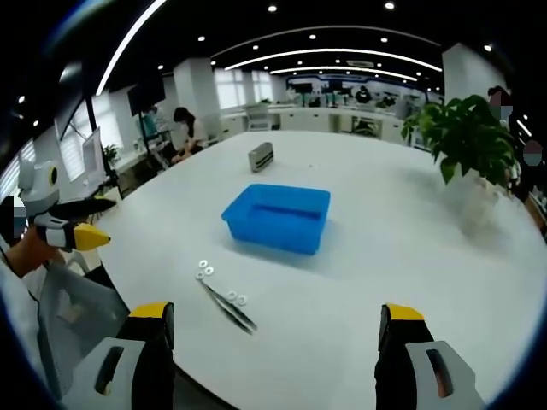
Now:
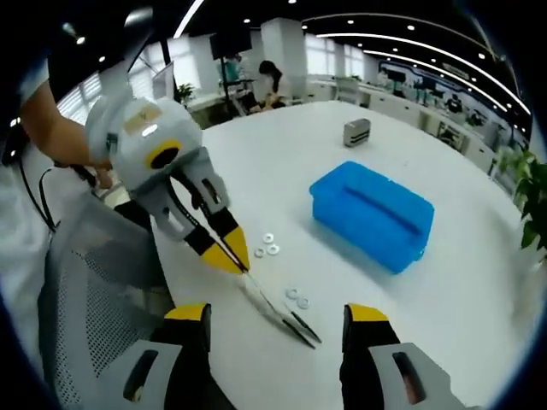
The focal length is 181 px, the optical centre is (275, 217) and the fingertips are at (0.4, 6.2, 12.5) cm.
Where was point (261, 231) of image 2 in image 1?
[196, 261]
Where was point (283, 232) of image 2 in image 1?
[213, 256]
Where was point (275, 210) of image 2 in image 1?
[203, 242]
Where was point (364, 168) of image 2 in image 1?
[266, 185]
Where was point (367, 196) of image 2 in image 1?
[273, 206]
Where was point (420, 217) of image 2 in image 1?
[318, 205]
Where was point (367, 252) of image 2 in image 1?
[283, 248]
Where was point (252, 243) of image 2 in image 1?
[191, 271]
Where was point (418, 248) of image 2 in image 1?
[320, 228]
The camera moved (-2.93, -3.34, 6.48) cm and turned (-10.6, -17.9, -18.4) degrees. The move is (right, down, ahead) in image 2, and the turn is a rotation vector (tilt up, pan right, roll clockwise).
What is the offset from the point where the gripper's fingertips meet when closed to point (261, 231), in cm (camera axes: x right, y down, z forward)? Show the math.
Same point in image 1: (196, 261)
Lens distortion: small
Without the rotation = (196, 261) rotated by (10.6, 17.9, 18.4) degrees = (253, 209)
Parallax in y = 209 - 231 = -22 px
Pixels from centre = 209 - 217 = -8 px
Depth = (focal length * move down - pixels from centre * move ahead) / parallax = (181 * (-3.34) - (-8) * 6.48) / (-22) = (-604.54 - (-51.84)) / (-22) = -552.7 / (-22) = 25.1 cm
Right of the camera = (x - centre x) * depth / focal length = (261 - 275) * 25.1 / 181 = -1.9 cm
Down from the camera = (y - centre y) * depth / focal length = (231 - 217) * 25.1 / 181 = 1.9 cm
From the fingertips = (right, down, depth) - fingertips = (-1.9, 1.9, 25.1) - (0.4, 6.2, 12.5) = (-2.3, -4.3, 12.6) cm
If I closed now, would that point be between the fingertips? no
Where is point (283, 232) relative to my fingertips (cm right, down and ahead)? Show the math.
Same point in image 1: (213, 256)
Lens distortion: small
Without the rotation = (213, 256) rotated by (10.6, 17.9, 18.4) degrees = (268, 210)
Parallax in y = 210 - 232 = -22 px
Pixels from centre = 210 - 217 = -7 px
Depth = (focal length * move down - pixels from centre * move ahead) / parallax = (181 * (-3.34) - (-7) * 6.48) / (-22) = (-604.54 - (-45.36)) / (-22) = -559.18 / (-22) = 25.4 cm
Right of the camera = (x - centre x) * depth / focal length = (283 - 275) * 25.4 / 181 = 1.1 cm
Down from the camera = (y - centre y) * depth / focal length = (232 - 217) * 25.4 / 181 = 2.1 cm
From the fingertips = (right, down, depth) - fingertips = (1.1, 2.1, 25.4) - (0.4, 6.2, 12.5) = (0.7, -4.1, 12.9) cm
If I closed now, would that point be between the fingertips? no
